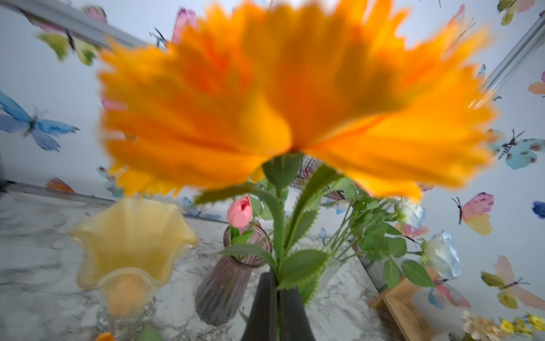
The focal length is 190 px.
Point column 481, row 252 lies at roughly 22.5 in from the camera.
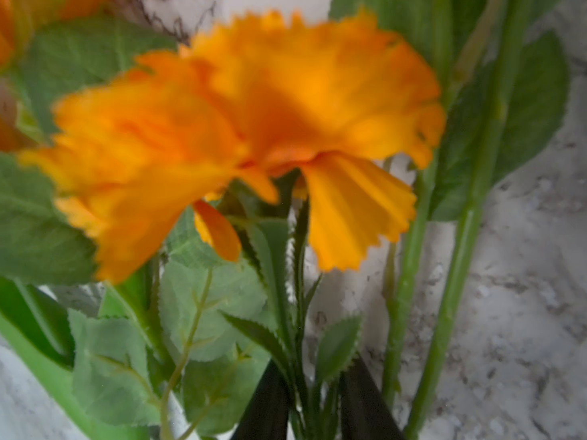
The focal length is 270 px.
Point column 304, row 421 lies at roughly 3.3 in from the camera.
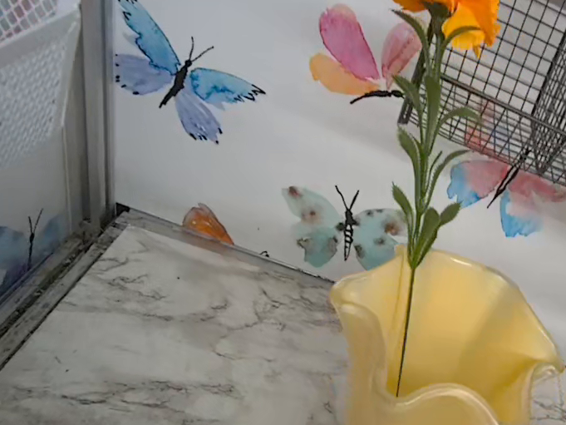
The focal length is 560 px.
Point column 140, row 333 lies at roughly 22.8 in from the camera.
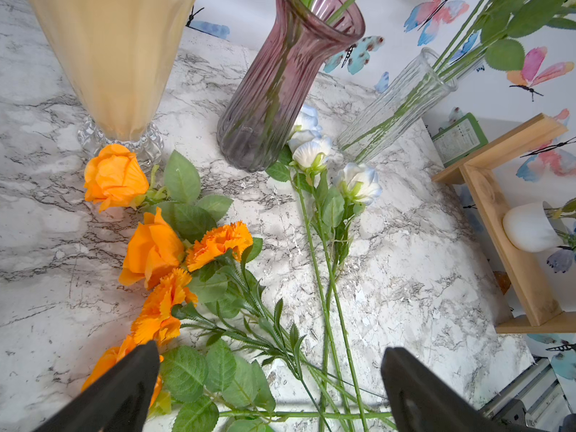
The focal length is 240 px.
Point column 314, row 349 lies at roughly 12.8 in from the camera.
